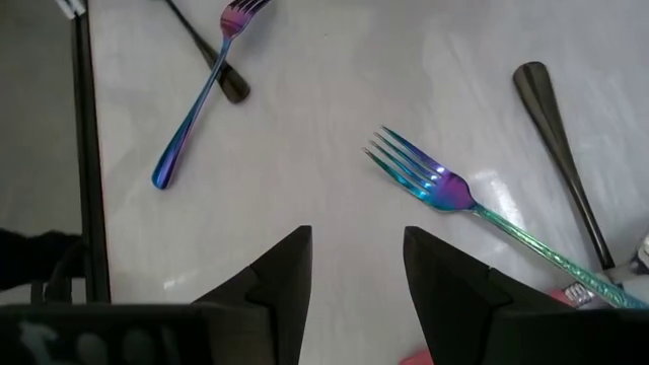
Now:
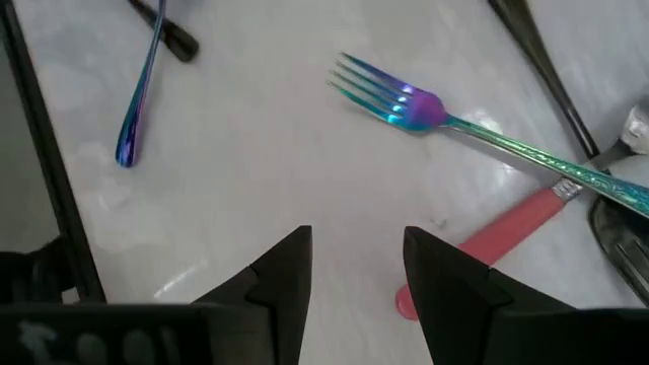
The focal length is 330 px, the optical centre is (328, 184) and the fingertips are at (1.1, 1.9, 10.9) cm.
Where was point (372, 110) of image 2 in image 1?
[403, 182]
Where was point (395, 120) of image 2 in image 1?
[423, 195]
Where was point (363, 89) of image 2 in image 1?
[397, 162]
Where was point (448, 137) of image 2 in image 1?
[471, 221]
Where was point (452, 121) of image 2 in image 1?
[476, 207]
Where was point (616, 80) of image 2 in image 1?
[635, 196]
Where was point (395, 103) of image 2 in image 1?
[426, 180]
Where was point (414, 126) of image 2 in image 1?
[440, 204]
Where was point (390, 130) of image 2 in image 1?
[416, 203]
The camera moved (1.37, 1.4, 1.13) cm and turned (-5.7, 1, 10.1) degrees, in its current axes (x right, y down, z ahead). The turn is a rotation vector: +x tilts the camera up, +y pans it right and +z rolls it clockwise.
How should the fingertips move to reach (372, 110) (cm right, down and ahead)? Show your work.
Match in image 1: (403, 182)
Lens distortion: small
With the camera's turn undone = (403, 182) rotated by (5.7, -1, -10.1) degrees = (393, 137)
Shift in y = 137 − 110 = 27 px
Pixels from centre = 137 − 184 = -47 px
Depth = (focal length × move down − pixels from centre × move ahead) / shift = (330 × 1.4 − (-47) × 1.13) / 27 = (462 − (-53.11)) / 27 = 515.11 / 27 = 19.1 cm
Right of the camera = (x − centre x) × depth / focal length = (372 − 328) × 19.1 / 330 = 2.5 cm
Down from the camera = (y − centre y) × depth / focal length = (110 − 184) × 19.1 / 330 = -4.3 cm
Offset = (right, down, depth) − fingertips = (2.5, -4.3, 19.1) − (1.1, 1.9, 10.9) = (1.4, -6.2, 8.2) cm
If I closed now, would that point be between the fingertips? no
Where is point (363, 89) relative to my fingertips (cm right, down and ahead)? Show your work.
Match in image 1: (397, 162)
Lens distortion: small
With the camera's turn undone = (397, 162) rotated by (5.7, -1, -10.1) degrees = (384, 118)
Shift in y = 118 − 89 = 29 px
Pixels from centre = 118 − 184 = -66 px
Depth = (focal length × move down − pixels from centre × move ahead) / shift = (330 × 1.4 − (-66) × 1.13) / 29 = (462 − (-74.58)) / 29 = 536.58 / 29 = 18.5 cm
Right of the camera = (x − centre x) × depth / focal length = (363 − 328) × 18.5 / 330 = 2.0 cm
Down from the camera = (y − centre y) × depth / focal length = (89 − 184) × 18.5 / 330 = -5.3 cm
Offset = (right, down, depth) − fingertips = (2.0, -5.3, 18.5) − (1.1, 1.9, 10.9) = (0.9, -7.2, 7.6) cm
If I closed now, would that point be between the fingertips? no
